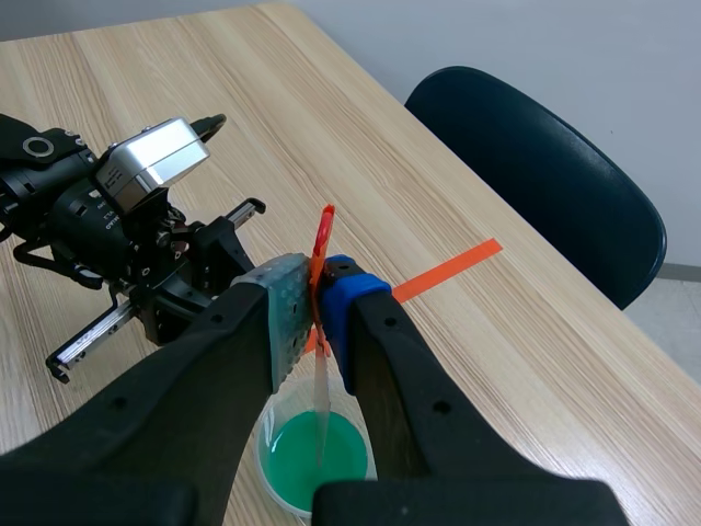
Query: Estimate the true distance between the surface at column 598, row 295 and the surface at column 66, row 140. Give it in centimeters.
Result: 54.1
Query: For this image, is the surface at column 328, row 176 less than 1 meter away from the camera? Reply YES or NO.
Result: YES.
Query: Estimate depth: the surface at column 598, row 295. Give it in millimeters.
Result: 510
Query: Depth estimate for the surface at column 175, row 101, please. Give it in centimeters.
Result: 62.1
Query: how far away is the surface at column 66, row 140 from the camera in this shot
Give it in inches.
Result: 9.6
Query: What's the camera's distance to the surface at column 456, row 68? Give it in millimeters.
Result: 643
